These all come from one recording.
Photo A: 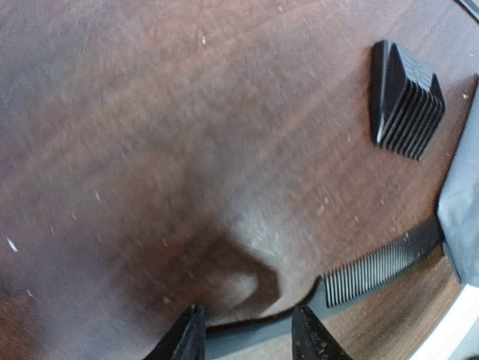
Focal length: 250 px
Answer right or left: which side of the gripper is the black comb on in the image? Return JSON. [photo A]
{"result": "right"}

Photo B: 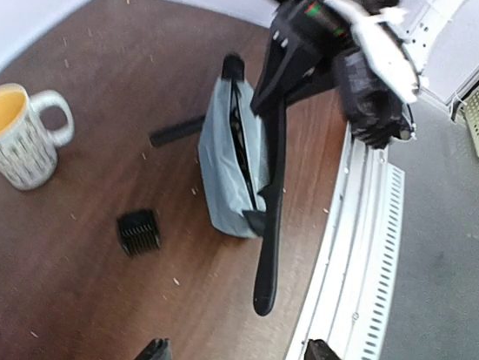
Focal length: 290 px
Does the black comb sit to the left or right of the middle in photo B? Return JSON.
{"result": "left"}

